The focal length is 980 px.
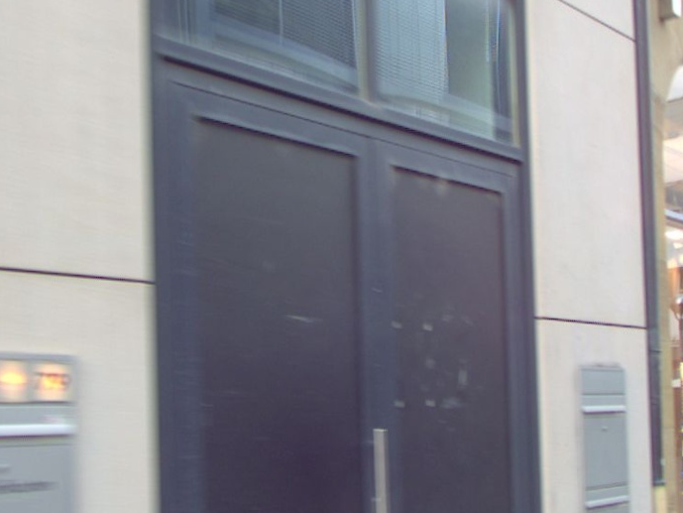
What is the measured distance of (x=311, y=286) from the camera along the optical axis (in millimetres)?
3184

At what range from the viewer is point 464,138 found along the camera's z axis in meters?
3.96

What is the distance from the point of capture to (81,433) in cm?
243

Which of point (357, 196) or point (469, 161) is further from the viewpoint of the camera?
point (469, 161)

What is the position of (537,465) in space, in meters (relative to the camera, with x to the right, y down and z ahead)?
(0.80, 0.83, 4.07)

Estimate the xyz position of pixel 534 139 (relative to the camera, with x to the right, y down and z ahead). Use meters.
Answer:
(0.79, -0.46, 4.27)

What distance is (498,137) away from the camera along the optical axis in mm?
4070

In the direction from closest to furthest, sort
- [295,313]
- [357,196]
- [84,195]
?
[84,195]
[295,313]
[357,196]

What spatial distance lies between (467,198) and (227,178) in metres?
1.23

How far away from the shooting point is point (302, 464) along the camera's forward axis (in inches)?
119

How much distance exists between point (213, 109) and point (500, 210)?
1553mm

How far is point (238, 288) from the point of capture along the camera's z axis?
2980 mm

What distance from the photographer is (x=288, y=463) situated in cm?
304

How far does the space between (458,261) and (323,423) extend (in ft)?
3.14

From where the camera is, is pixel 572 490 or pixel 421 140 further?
pixel 572 490

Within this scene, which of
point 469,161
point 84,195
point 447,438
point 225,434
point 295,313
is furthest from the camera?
point 469,161

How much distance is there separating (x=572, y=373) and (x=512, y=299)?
0.52 meters

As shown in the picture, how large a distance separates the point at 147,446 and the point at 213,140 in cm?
90

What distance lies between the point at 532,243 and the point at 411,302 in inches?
33.6

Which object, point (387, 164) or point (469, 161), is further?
point (469, 161)

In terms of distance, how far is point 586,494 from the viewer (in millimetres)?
4280

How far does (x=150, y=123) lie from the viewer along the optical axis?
2.73 m

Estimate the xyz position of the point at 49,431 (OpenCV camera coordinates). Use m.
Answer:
(-0.72, 0.41, 2.33)
